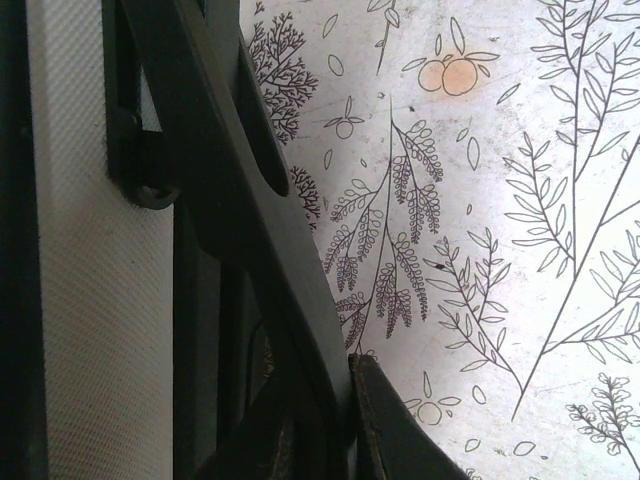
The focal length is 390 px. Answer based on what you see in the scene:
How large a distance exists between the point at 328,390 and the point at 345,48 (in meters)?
0.102

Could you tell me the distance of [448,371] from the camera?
0.125 metres

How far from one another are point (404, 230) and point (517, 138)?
4.1 cm

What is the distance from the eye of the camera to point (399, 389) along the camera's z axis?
132 mm

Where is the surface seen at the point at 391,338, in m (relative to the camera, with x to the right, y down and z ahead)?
(0.024, 0.033, 0.130)

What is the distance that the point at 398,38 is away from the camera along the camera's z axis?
0.114 meters

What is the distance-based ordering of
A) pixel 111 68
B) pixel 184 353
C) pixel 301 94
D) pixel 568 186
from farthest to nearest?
pixel 301 94 → pixel 568 186 → pixel 184 353 → pixel 111 68

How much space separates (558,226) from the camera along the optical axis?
0.107m

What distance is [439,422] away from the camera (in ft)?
0.423

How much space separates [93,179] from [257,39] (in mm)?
90

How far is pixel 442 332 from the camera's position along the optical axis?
0.406 feet

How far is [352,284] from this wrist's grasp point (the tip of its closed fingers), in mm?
42

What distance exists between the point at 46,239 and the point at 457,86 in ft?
0.347

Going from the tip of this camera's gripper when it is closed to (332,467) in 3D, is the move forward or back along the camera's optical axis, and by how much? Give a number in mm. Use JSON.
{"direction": "back", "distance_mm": 28}

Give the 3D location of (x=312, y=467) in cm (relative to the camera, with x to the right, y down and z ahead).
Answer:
(-0.1, 4.0, 6.8)

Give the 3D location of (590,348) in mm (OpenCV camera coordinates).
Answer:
(77, 31, 109)

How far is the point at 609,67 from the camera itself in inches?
3.85

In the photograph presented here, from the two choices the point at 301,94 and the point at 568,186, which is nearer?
the point at 568,186

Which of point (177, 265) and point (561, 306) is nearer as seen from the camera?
point (177, 265)

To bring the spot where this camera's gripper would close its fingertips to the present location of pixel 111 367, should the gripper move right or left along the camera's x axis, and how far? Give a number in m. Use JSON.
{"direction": "left", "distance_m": 0.040}

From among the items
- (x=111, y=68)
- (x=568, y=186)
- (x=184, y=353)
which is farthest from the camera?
(x=568, y=186)

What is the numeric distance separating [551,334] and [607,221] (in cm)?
3.5

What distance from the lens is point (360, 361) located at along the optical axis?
0.086 m

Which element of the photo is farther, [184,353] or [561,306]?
[561,306]

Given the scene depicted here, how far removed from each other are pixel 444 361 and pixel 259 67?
0.376ft

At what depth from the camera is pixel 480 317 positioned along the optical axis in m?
0.119

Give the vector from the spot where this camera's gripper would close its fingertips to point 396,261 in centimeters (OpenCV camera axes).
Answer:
(2.3, -2.6, 3.0)
